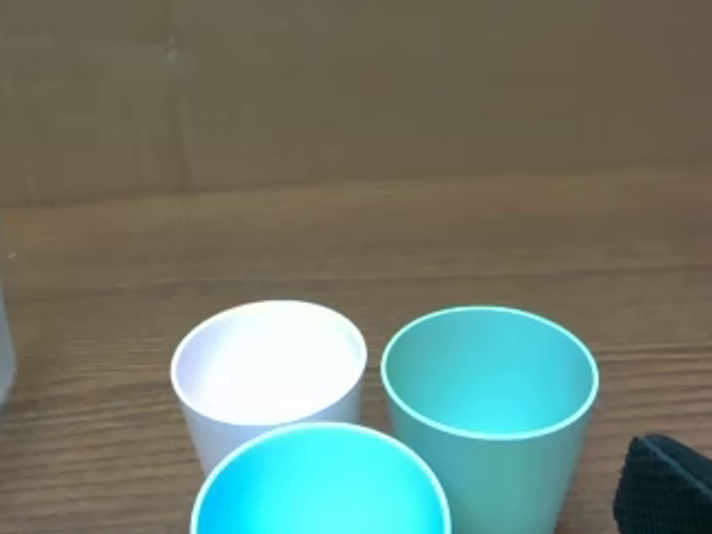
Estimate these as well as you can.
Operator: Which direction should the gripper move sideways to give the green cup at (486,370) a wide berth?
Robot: left
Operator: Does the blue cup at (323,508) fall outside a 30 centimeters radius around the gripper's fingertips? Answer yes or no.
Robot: no
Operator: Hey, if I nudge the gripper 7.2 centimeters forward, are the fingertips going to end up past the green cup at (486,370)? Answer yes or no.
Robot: no
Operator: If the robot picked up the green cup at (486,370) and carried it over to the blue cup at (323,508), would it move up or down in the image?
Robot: down
